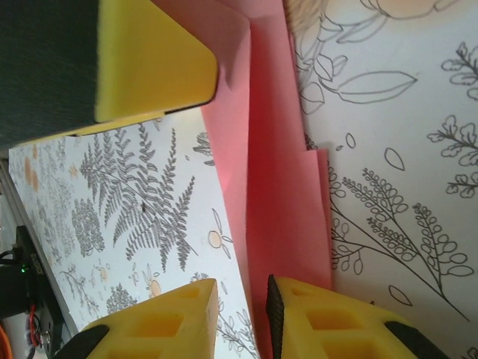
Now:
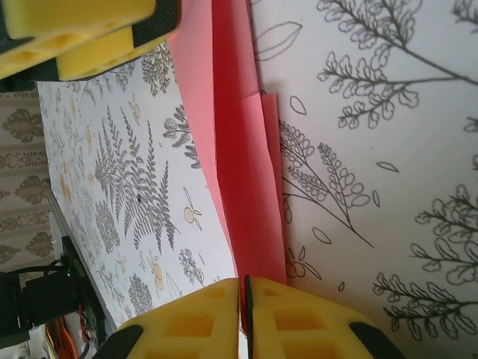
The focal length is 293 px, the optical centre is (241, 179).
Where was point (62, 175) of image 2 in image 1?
[29, 159]
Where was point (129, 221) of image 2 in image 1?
[123, 228]
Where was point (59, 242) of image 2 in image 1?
[10, 230]
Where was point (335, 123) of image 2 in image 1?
[442, 187]
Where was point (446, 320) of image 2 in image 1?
out of view
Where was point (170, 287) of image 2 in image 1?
hidden
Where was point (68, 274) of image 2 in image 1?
[22, 270]
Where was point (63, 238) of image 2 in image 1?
[19, 227]
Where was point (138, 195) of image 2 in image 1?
[143, 204]
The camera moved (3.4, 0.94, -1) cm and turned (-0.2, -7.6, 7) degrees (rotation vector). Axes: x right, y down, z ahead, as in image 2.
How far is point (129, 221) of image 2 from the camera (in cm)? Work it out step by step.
In image 1: (123, 228)
Lens distortion: small
Without the rotation = (123, 228) rotated by (0.2, 7.6, -7) degrees = (172, 236)
Shift in x = 172 - 129 = 43 px
Pixels from centre = 172 - 241 = -69 px
Depth = (focal length · move right - pixels from centre · move ahead) / shift = (293 · 3.4 - (-69) · (-1)) / 43 = (996.2 - 69) / 43 = 927.2 / 43 = 21.6 cm
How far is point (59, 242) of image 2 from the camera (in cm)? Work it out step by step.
In image 1: (10, 230)
Lens distortion: small
Without the rotation = (10, 230) rotated by (0.2, 7.6, -7) degrees = (74, 248)
Shift in x = 74 - 59 = 15 px
Pixels from centre = 74 - 241 = -167 px
Depth = (focal length · move right - pixels from centre · move ahead) / shift = (293 · 3.4 - (-167) · (-1)) / 15 = (996.2 - 167) / 15 = 829.2 / 15 = 55.3 cm
